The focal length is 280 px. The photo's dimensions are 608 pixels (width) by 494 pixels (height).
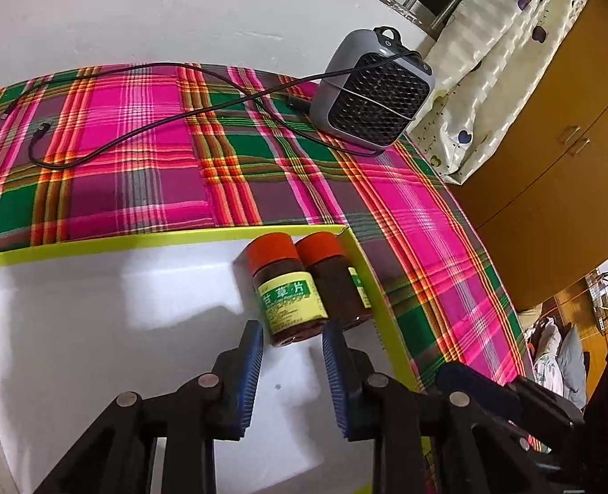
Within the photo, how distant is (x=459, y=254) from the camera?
11.52 inches

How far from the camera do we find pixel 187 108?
22.2cm

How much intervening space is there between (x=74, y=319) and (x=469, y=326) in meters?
0.319

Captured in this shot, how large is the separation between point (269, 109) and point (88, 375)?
0.957 feet

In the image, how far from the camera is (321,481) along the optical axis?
109mm

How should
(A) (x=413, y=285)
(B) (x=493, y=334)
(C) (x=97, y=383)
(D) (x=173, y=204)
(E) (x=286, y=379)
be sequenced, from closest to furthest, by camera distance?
(C) (x=97, y=383)
(E) (x=286, y=379)
(D) (x=173, y=204)
(A) (x=413, y=285)
(B) (x=493, y=334)

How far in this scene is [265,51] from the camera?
44.4cm

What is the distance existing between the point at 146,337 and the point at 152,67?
0.307m

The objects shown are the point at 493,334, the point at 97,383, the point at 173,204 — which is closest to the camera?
the point at 97,383

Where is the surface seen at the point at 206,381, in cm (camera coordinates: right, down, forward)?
(-3.0, 4.2, 7.5)

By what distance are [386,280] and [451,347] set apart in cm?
9.1

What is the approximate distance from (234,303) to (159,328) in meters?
0.043

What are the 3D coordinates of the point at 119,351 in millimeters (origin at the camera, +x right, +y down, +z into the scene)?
(-89, 50, 103)

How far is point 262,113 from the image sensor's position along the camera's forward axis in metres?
0.265

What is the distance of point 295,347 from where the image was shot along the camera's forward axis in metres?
0.147

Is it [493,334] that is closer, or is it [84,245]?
[84,245]

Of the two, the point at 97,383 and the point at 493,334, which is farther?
the point at 493,334

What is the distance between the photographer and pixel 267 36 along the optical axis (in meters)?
0.417

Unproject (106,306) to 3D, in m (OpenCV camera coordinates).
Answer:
(-0.100, 0.030, 0.110)

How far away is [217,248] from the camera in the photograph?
136 mm

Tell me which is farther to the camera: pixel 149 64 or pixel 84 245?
pixel 149 64

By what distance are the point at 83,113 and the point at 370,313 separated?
286 millimetres

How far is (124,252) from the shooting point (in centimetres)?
10.8
